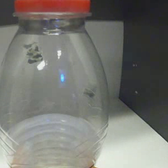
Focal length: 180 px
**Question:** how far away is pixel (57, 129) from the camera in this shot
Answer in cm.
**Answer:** Its depth is about 7.7 cm.

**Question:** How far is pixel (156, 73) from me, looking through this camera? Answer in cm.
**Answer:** The depth is 29.9 cm.

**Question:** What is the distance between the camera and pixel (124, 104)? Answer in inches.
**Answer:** I'd say 16.4 in.

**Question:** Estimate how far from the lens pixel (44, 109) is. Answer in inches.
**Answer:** About 3.0 in from the camera.

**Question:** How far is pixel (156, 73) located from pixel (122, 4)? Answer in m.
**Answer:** Looks like 0.188 m.

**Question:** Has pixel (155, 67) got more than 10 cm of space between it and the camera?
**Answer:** yes

